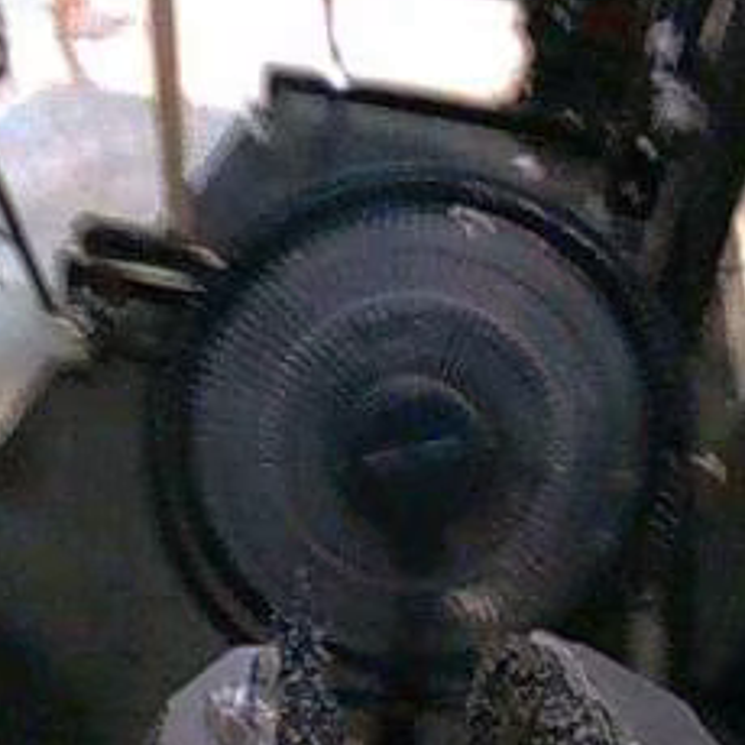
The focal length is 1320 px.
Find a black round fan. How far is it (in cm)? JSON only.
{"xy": [409, 412], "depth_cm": 79.8}
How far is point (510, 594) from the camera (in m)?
0.822
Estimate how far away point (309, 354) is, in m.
0.805
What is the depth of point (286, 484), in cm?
81.8
